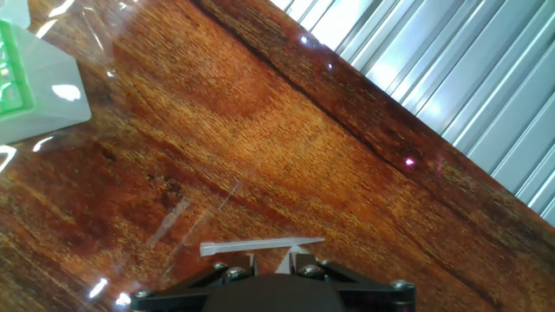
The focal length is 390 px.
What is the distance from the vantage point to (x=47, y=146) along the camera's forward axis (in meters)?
0.477

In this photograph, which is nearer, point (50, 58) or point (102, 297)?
point (50, 58)

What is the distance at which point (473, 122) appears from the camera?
1.594 ft

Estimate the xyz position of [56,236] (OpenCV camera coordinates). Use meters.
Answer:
(-0.271, 0.101, 0.477)

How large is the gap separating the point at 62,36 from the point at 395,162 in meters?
0.433

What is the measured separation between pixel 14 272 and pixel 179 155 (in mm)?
244

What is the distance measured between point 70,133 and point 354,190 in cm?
35.2

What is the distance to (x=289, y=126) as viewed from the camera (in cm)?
48.1

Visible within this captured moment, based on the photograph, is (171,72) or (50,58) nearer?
(50,58)

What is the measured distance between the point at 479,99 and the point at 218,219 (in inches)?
13.94

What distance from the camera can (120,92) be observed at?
47.8 cm

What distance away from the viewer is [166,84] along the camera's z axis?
0.479 metres

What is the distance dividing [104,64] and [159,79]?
6.9 centimetres

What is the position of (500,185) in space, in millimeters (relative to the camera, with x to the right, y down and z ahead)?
(272, 40, 485)

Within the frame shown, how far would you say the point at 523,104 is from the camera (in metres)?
0.487

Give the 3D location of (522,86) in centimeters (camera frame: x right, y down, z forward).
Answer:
(30.0, -8.2, 48.7)

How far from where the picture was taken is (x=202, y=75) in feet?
1.576

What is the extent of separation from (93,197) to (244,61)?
0.246m

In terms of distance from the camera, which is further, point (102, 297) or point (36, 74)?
point (102, 297)

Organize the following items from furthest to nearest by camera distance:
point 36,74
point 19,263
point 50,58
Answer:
point 19,263 > point 50,58 > point 36,74

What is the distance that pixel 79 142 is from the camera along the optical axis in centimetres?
47.8

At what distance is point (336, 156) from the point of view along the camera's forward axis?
0.482m

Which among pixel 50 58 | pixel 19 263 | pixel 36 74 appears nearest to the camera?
pixel 36 74
